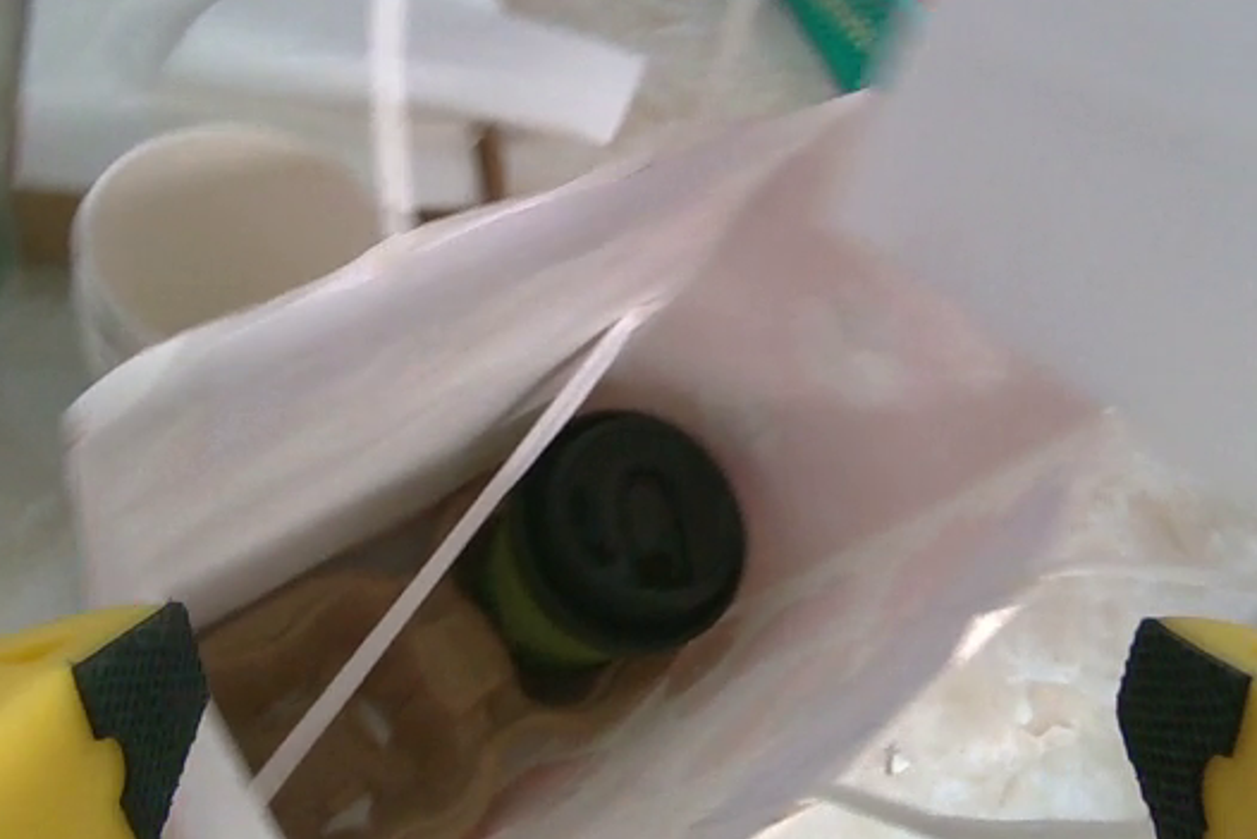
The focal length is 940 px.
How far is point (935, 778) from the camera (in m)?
0.46
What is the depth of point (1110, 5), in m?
0.20
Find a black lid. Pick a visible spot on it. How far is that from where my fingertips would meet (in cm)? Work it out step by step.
Where the fingertips would meet: pixel (661, 659), depth ~ 9.4 cm
Black lid: pixel (629, 510), depth ~ 32.8 cm
Forward = object depth - fingertip depth = 32.8 - 9.4 = 23.4 cm
Right of the fingertips ~ -0.9 cm
Down from the fingertips ~ 3.3 cm
Straight-line distance = sqrt(forward**2 + right**2 + down**2) = sqrt(23.4**2 + (-0.9)**2 + 3.3**2) = 23.6 cm
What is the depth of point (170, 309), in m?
0.27
